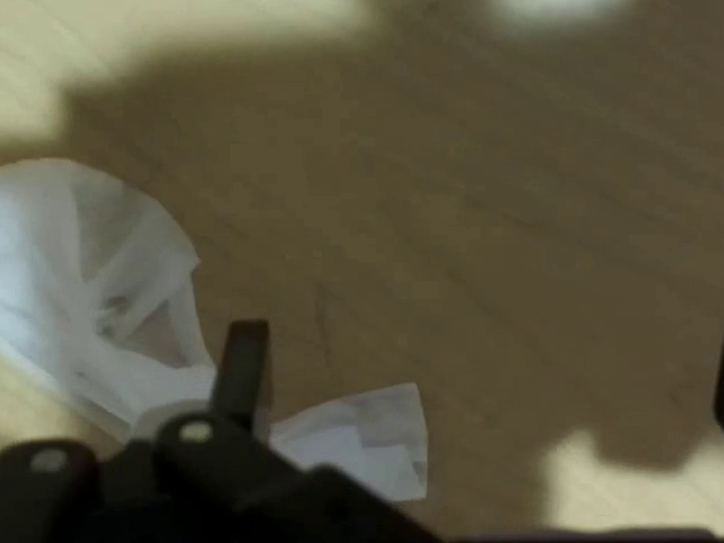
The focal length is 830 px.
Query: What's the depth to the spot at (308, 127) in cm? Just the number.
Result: 22.5
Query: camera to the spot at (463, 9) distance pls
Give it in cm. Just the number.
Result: 21.6
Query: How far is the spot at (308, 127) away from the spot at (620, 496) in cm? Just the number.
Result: 13.5
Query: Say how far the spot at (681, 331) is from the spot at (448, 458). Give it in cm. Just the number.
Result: 7.3
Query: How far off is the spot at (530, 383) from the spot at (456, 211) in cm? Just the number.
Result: 5.2
